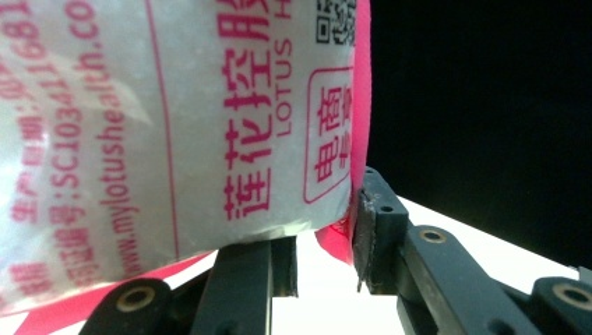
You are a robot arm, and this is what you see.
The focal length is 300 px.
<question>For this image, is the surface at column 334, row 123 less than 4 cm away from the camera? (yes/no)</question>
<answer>no</answer>
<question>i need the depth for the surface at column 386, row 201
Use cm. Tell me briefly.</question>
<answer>8.0 cm.</answer>
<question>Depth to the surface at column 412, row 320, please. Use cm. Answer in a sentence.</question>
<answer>The depth is 6.8 cm.</answer>
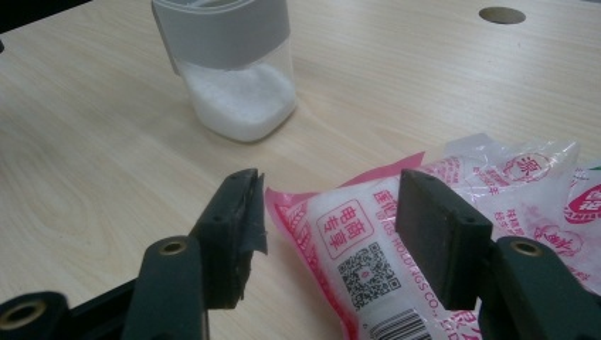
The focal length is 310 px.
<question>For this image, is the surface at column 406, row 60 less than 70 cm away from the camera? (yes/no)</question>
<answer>yes</answer>
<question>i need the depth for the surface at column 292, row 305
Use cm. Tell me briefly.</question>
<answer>16.3 cm.</answer>
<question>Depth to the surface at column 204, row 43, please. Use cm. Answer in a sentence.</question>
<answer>The depth is 18.3 cm.</answer>
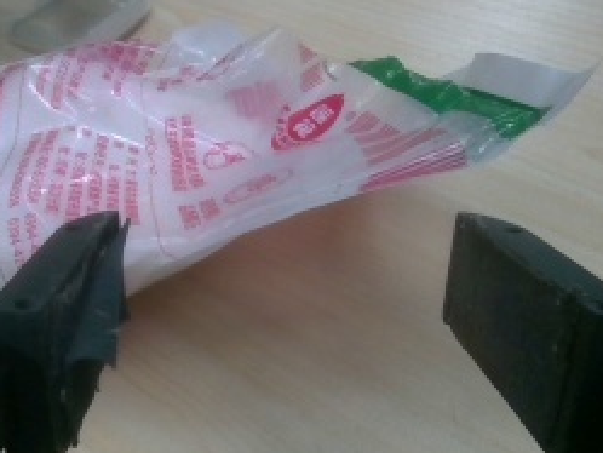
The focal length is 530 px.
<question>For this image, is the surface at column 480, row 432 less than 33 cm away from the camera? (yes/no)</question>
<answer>yes</answer>
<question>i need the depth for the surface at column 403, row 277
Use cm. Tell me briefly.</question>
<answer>19.1 cm.</answer>
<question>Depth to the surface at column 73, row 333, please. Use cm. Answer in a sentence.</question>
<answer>The depth is 7.1 cm.</answer>
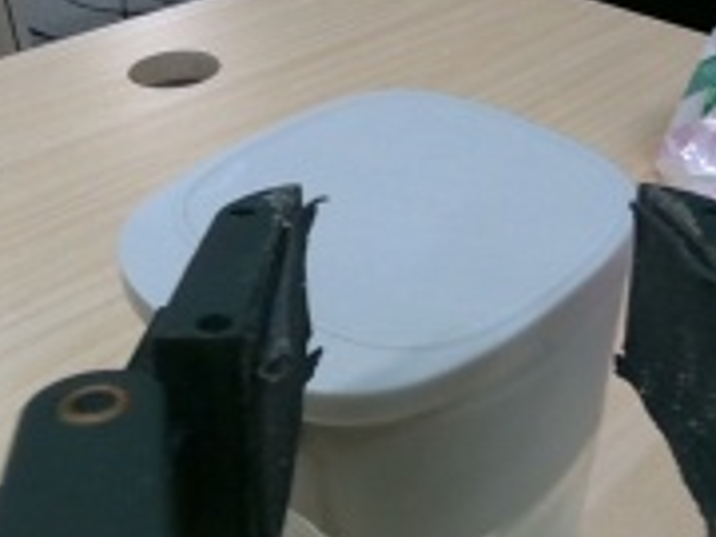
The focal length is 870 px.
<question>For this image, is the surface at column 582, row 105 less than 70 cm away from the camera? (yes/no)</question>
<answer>yes</answer>
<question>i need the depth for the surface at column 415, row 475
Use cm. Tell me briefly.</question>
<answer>13.8 cm.</answer>
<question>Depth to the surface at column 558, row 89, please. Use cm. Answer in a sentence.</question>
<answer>The depth is 44.1 cm.</answer>
